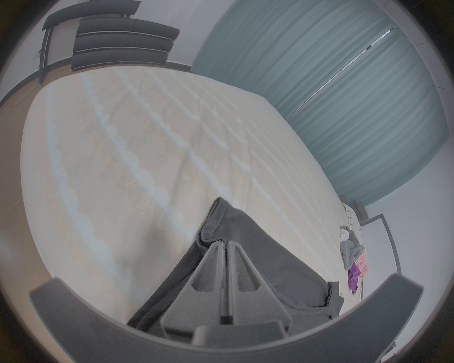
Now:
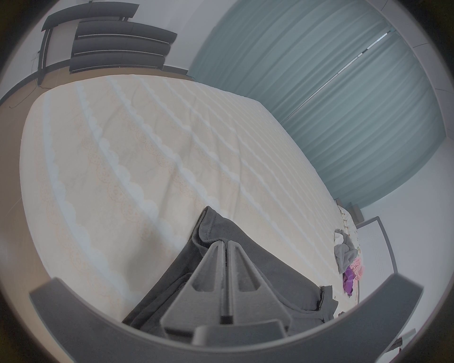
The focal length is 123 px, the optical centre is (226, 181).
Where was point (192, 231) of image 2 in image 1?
[204, 221]
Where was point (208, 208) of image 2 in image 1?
[219, 198]
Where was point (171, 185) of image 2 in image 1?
[182, 172]
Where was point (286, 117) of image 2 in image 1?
[291, 113]
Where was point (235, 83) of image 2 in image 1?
[239, 79]
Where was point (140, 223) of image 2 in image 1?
[149, 211]
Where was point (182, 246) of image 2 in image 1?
[194, 237]
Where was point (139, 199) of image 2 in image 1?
[149, 186]
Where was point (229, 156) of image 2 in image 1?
[239, 147]
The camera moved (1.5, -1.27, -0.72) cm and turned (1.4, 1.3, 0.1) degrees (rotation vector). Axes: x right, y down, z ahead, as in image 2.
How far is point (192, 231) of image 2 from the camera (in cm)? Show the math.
Same point in image 1: (204, 221)
Lens distortion: small
Corrected for the turn = (204, 221) rotated by (-1.4, -1.3, -0.1) degrees = (201, 225)
Disparity in x = 201 - 192 = 9 px, too small to triangulate
Depth by eye ≈ 14.7 cm
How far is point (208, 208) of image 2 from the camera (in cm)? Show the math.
Same point in image 1: (219, 198)
Lens distortion: small
Corrected for the turn = (219, 198) rotated by (-1.4, -1.3, -0.1) degrees = (216, 201)
Disparity in x = 216 - 208 = 8 px, too small to triangulate
Depth by eye ≈ 17.2 cm
